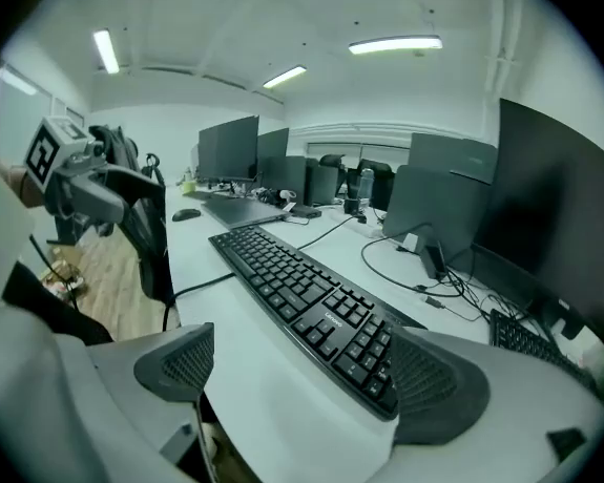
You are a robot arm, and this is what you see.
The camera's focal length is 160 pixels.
| the keyboard near (310, 300) distance to camera | 206 millimetres. |
| more distant of the surface at (237, 362) / the surface at (237, 213) | The surface at (237, 213). |
| the surface at (216, 209) camera range | 569 millimetres. |
| the surface at (244, 280) depth beyond the surface at (202, 362) | 171 millimetres. |
| true distance the keyboard near (310, 300) to the surface at (181, 222) | 540 millimetres. |
| distance between the surface at (237, 213) and the surface at (244, 280) | 380 millimetres. |
